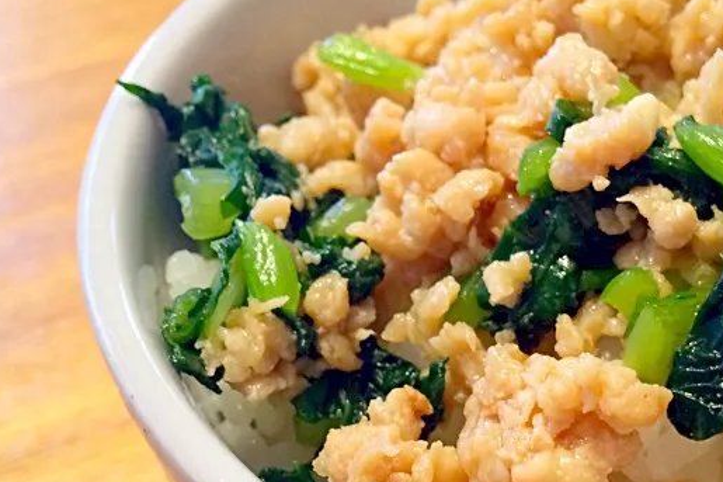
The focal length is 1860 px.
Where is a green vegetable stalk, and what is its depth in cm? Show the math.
Location: (368, 63)
Edges: (319, 45), (419, 80)
Size in the image = sqrt((419 - 319)^2 + (80 - 45)^2) = 106 px
Real size ≈ 1.4 cm
Distance = focal length * real size / size in the image = 1860 * 1.4 / 106 = 24.6 cm
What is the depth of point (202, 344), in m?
0.217
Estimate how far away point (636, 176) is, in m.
0.220
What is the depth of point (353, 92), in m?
0.252
